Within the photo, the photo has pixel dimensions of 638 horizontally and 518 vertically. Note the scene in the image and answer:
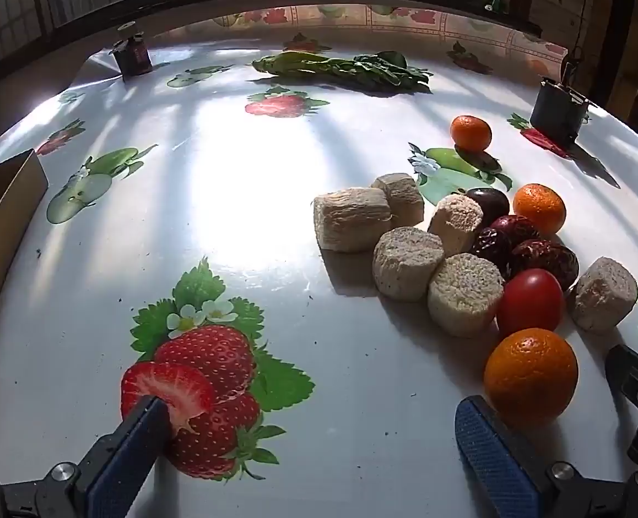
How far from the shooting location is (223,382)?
0.112 metres

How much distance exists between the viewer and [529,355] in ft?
0.296

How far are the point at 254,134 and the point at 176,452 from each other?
213 mm

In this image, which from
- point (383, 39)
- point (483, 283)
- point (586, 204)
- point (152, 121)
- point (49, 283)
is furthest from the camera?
point (383, 39)

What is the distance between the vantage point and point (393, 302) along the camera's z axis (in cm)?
13.6

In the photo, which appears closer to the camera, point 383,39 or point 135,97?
point 135,97

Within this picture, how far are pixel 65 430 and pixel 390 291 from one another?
0.144m

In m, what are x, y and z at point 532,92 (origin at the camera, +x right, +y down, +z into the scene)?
(0.325, -0.267, 0.400)

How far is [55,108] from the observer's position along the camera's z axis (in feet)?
1.209

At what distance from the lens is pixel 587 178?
23.1 cm

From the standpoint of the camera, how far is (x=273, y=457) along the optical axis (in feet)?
0.308

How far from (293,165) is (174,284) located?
0.345 feet

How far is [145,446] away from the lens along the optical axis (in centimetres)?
8.0

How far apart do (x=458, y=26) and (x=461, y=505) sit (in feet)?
2.012

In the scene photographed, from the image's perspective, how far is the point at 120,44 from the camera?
16.46 inches

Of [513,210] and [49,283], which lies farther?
[513,210]

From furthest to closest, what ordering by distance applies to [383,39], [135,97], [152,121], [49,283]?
[383,39] → [135,97] → [152,121] → [49,283]

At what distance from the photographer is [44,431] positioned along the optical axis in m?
0.090

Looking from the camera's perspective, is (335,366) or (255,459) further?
(335,366)

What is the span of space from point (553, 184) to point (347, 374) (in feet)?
0.727

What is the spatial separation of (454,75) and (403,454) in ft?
1.528

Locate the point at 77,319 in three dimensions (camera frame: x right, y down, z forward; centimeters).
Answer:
(-11.3, 2.5, 12.8)

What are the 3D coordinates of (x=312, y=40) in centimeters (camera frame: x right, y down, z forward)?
(-0.9, -35.7, 46.7)
